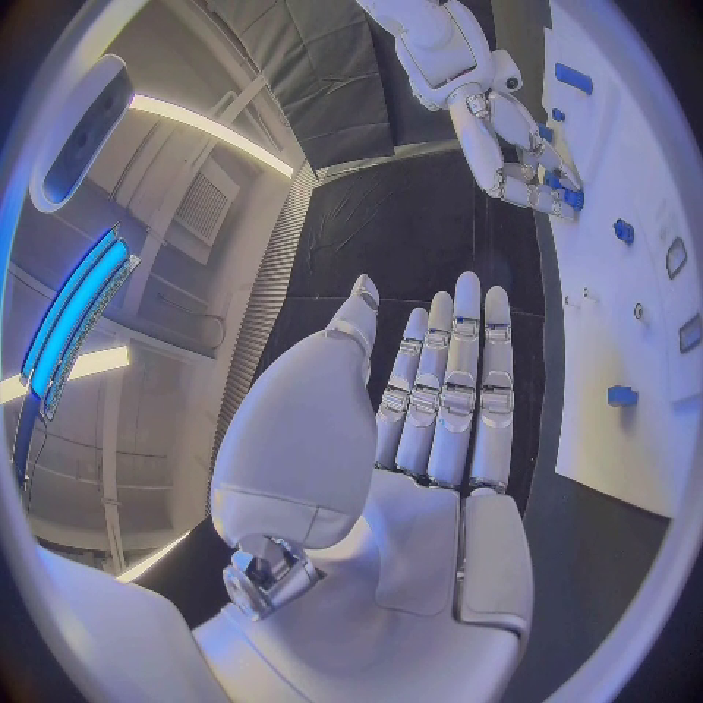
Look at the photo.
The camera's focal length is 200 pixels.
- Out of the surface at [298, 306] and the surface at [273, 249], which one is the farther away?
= surface at [273, 249]
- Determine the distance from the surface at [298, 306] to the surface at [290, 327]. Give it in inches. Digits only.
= 4.0
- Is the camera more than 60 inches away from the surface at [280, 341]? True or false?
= false
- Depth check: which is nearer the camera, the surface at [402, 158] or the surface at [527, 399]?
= surface at [527, 399]
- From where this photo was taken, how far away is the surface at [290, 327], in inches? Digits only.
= 42.0
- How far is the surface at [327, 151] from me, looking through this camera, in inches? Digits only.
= 41.8
